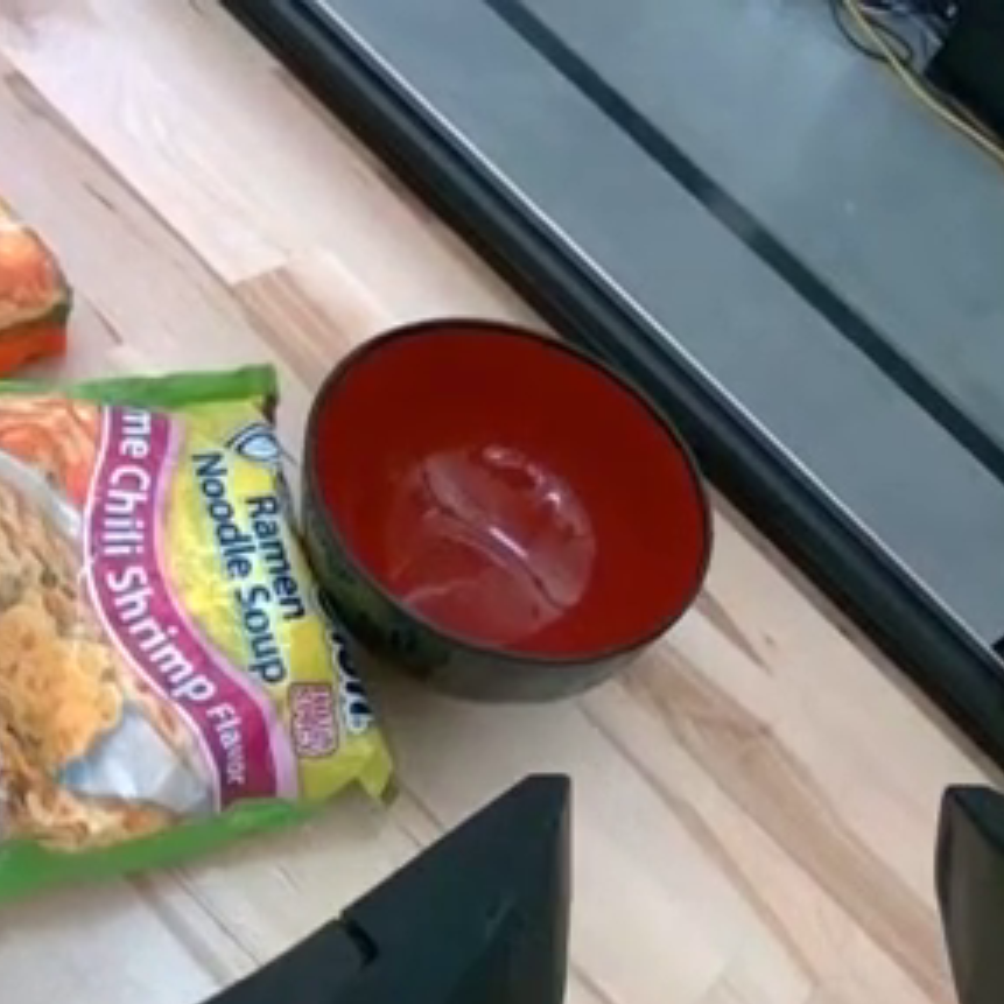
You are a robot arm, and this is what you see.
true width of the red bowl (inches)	4.6
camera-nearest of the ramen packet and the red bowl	ramen packet
